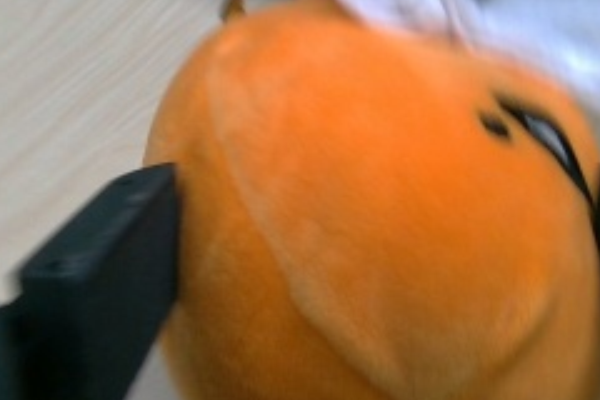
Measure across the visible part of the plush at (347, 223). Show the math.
Actual size ≈ 6.6 cm
Opposite edges: (181, 223), (591, 223)
Size in pixels = 591 - 181 = 410 px
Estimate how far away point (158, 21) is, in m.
0.300
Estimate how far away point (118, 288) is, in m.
0.068
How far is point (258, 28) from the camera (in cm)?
9.7
